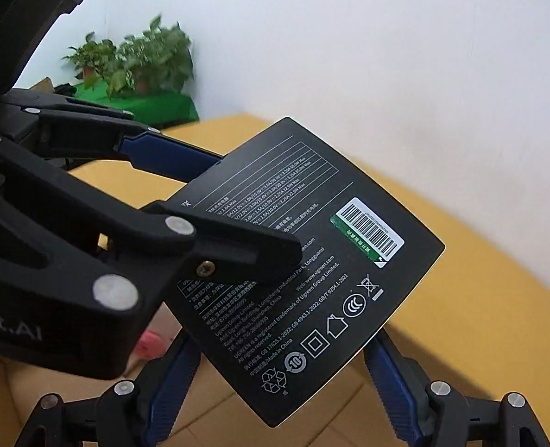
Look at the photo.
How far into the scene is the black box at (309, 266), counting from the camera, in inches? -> Approximately 4.2 in.
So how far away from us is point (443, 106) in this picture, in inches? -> It's about 19.5 in away.
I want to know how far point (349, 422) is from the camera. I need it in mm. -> Close to 211 mm.
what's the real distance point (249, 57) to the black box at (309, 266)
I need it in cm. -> It's about 90.0 cm.
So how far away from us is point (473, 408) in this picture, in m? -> 0.058 m from the camera.
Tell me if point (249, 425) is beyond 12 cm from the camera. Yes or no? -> Yes
